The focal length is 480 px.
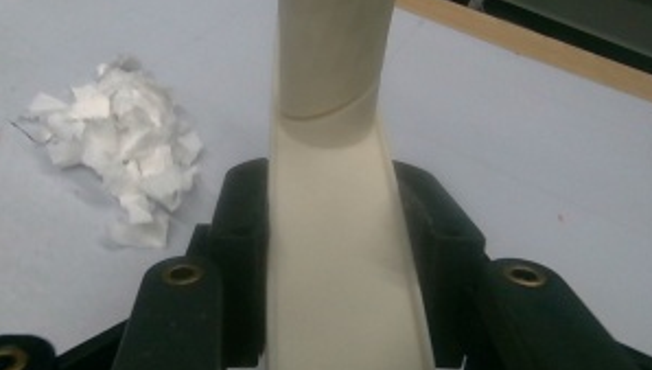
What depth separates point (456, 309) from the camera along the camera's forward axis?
82 mm

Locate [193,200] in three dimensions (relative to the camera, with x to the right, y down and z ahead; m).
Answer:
(-0.065, 0.008, 0.228)

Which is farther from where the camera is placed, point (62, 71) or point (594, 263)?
point (62, 71)

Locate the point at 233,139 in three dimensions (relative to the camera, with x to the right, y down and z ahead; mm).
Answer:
(-52, -26, 262)

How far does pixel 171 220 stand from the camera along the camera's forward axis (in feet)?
0.71

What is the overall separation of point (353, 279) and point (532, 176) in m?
0.24

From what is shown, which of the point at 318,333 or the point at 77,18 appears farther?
the point at 77,18

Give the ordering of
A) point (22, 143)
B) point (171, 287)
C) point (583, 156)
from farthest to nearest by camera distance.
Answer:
point (583, 156) → point (22, 143) → point (171, 287)

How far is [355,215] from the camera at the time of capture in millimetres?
93

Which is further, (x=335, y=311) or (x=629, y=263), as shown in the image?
(x=629, y=263)

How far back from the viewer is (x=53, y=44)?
0.29 m

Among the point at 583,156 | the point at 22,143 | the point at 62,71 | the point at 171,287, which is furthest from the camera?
the point at 583,156

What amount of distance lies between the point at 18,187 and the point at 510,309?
0.738ft

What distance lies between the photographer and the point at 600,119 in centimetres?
34.3

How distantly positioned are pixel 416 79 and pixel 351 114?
0.24m

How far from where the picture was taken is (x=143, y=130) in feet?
0.78

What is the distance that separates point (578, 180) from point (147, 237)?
24.6cm

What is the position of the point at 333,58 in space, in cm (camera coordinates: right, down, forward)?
(0.1, -2.6, 9.8)

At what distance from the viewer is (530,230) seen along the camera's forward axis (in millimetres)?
257

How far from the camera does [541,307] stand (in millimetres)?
67

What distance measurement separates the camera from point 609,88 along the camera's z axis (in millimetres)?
373

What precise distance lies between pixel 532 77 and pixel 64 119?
321 millimetres

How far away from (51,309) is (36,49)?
18.9 centimetres
